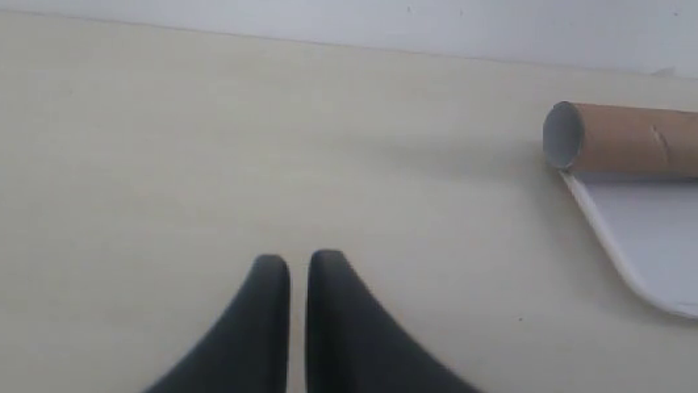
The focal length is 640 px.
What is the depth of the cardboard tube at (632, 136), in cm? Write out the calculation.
Real span ≈ 4.5 cm
Endpoints: (630, 173), (635, 108)
Span in pixels = √((635 − 630)² + (173 − 108)²) = 65 px
Distance = focal length × real span / span in pixels = 640 × 4.5 / 65 = 44.3 cm
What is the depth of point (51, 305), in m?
0.348
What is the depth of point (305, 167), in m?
0.480
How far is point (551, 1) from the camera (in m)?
0.640
